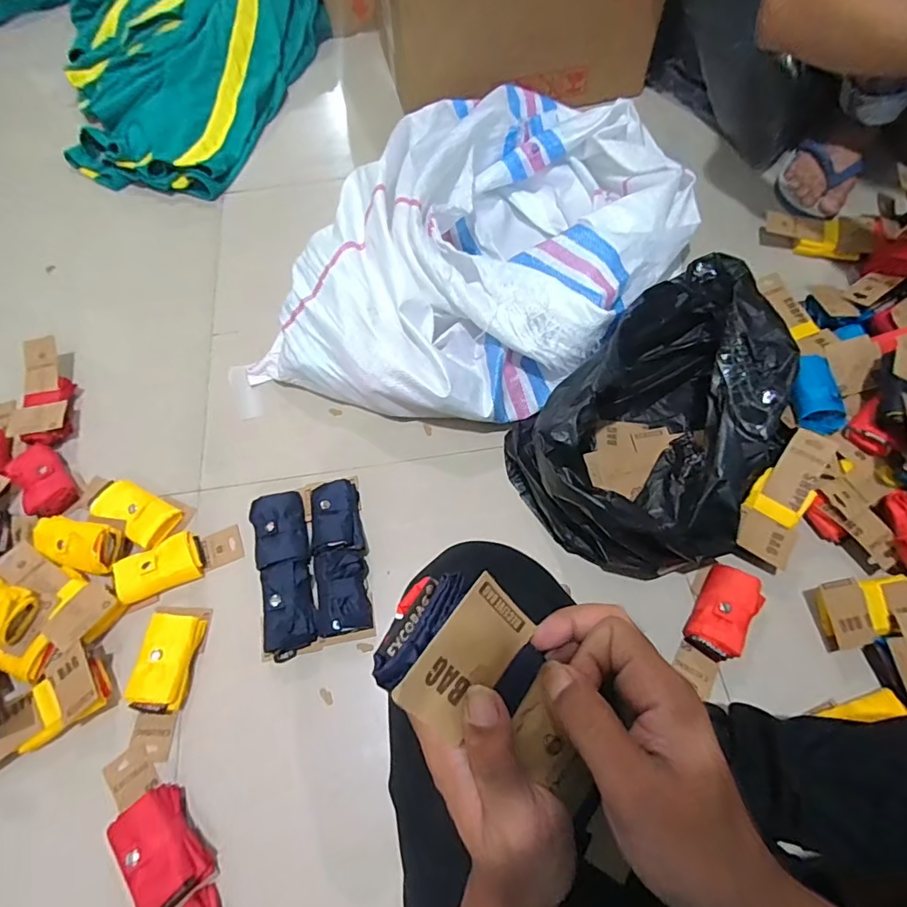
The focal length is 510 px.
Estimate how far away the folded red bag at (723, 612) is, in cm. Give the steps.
Endpoints: (742, 570), (705, 654)
True size ≈ 10.6 cm
Size in pixels = √((742 − 705)² + (654 − 570)²) = 92 px
Depth = focal length × true size ÷ size in pixels = 510 × 10.6 ÷ 92 = 58.8 cm
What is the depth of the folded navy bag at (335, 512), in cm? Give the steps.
Endpoints: (338, 479), (338, 548)
True size ≈ 8.7 cm
Size in pixels = 548 − 479 = 69 px
Depth = focal length × true size ÷ size in pixels = 510 × 8.7 ÷ 69 = 64.3 cm
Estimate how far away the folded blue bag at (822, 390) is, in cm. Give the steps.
Endpoints: (804, 355), (825, 435)
True size ≈ 10.9 cm
Size in pixels = √((825 − 804)² + (435 − 355)²) = 83 px
Depth = focal length × true size ÷ size in pixels = 510 × 10.9 ÷ 83 = 67.0 cm
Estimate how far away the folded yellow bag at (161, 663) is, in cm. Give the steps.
Endpoints: (180, 612), (149, 712)
True size ≈ 11.9 cm
Size in pixels = √((180 − 149)² + (712 − 612)²) = 105 px
Depth = focal length × true size ÷ size in pixels = 510 × 11.9 ÷ 105 = 57.8 cm
